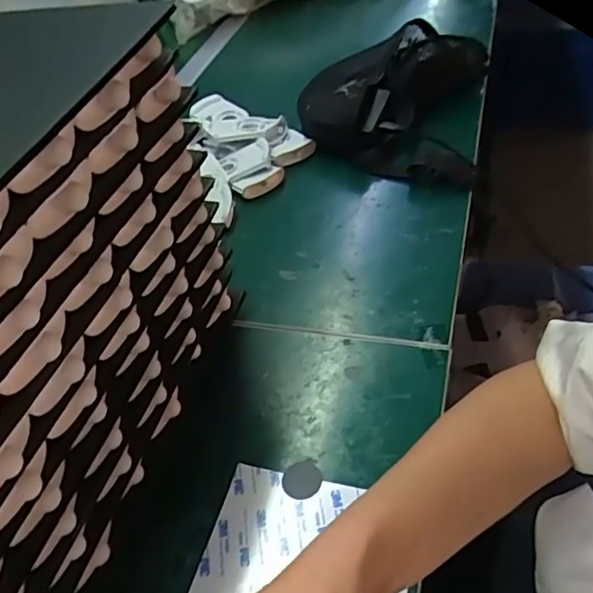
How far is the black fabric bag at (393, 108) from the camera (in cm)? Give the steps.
Edges: (312, 78), (481, 77)
True size: about 22.0 cm
Size in pixels = sqrt((481 - 312)^2 + (78 - 77)^2) = 169 px
Focal length: about 590 px
Depth = focal length * true size / size in pixels = 590 * 22.0 / 169 = 76.8 cm
